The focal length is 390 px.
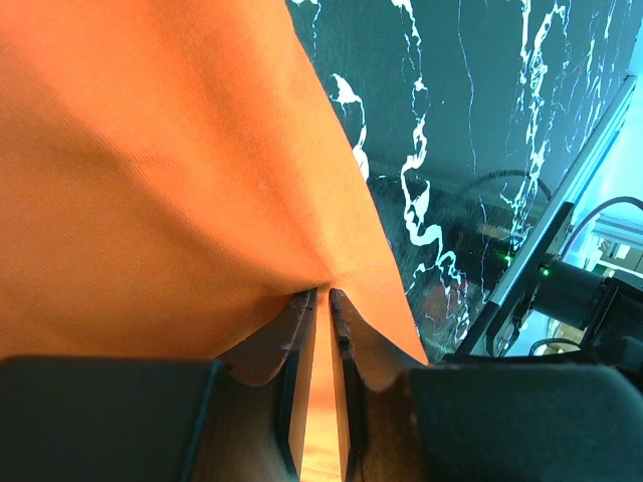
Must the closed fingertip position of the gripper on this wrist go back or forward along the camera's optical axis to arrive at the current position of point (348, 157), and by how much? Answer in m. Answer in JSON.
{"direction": "back", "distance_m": 0.024}

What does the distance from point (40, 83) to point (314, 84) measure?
6.3cm

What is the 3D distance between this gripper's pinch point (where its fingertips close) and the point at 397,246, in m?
0.062

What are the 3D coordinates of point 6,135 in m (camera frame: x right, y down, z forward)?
(-0.057, -0.020, 0.069)

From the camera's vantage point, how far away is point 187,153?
0.095 metres

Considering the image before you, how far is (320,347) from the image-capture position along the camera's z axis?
153mm

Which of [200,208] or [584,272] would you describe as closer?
[200,208]

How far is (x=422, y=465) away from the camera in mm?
36

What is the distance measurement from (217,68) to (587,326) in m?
0.443

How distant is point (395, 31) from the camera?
0.136 m

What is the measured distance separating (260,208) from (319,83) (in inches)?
1.52

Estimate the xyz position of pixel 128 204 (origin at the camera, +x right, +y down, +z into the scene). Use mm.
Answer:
(-44, -9, 89)

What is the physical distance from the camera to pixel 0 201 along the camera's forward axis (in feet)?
0.238

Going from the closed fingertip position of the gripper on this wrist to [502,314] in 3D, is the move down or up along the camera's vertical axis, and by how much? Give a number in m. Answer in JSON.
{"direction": "down", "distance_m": 0.052}

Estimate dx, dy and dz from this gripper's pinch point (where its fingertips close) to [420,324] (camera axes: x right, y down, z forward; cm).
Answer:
(6.6, 3.3, 10.8)

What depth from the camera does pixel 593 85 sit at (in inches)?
14.15

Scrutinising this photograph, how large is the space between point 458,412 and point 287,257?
98 millimetres

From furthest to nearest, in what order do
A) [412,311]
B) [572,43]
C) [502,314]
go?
1. [502,314]
2. [572,43]
3. [412,311]

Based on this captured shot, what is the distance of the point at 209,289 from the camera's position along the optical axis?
113mm

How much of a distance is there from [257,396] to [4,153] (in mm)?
63

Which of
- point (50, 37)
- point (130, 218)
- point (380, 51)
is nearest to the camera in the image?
point (50, 37)

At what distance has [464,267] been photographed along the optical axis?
28.0 cm

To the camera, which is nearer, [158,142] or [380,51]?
[158,142]

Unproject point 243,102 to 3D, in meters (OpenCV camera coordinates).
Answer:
(-0.020, -0.035, 0.096)

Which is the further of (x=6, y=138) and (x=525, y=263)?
(x=525, y=263)

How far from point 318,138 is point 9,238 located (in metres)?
0.077

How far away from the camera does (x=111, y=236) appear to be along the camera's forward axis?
0.089 m
